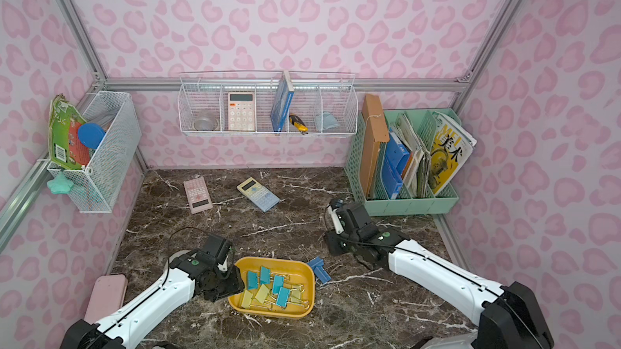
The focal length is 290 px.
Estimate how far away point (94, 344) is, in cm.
45.0
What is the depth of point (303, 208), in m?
1.10
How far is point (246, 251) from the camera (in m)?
0.99
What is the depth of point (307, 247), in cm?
99.0
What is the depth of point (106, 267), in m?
1.00
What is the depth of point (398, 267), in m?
0.57
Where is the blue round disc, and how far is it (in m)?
(91, 135), 0.771 m
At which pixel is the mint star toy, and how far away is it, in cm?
(63, 185), 63.8 cm
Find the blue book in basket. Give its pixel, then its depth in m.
(283, 97), 0.875 m
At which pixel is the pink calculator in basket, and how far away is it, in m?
(240, 106), 0.959 m
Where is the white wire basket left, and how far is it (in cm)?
(116, 112), 83.8 cm
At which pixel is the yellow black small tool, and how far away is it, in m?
(301, 126), 0.943 m
